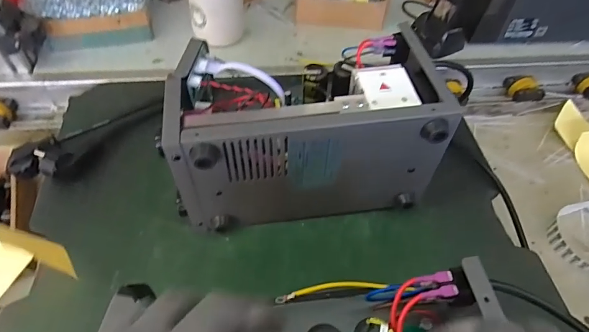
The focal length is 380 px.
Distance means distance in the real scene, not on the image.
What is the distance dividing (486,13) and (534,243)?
0.41 metres

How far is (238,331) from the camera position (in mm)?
165

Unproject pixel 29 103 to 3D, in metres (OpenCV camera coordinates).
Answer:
(-0.448, -0.106, 0.644)

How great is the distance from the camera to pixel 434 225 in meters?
0.46

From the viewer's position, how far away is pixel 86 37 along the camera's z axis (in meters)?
0.64

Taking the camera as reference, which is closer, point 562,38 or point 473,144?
point 473,144

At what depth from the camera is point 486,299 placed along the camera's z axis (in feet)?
0.85

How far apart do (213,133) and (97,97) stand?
0.36 m

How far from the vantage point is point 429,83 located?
39.2 cm

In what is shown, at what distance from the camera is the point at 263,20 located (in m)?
0.73

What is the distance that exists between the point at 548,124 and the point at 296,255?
1.875 ft

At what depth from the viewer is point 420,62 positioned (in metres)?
0.41

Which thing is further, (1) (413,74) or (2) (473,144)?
(2) (473,144)

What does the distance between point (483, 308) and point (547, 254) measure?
0.40 m

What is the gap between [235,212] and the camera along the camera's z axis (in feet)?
1.45

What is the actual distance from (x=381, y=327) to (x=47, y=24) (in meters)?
0.66

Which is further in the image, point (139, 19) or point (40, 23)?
point (139, 19)

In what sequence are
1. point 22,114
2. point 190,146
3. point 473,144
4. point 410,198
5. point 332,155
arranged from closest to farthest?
point 190,146, point 332,155, point 410,198, point 473,144, point 22,114

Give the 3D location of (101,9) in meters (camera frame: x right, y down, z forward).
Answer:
(-0.318, -0.259, 0.628)

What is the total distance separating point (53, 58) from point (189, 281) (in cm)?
46.7

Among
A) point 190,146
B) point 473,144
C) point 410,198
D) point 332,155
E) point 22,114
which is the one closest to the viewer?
point 190,146

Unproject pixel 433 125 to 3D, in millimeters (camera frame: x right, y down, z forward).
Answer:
(131, -38, 359)

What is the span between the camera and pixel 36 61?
0.63 metres
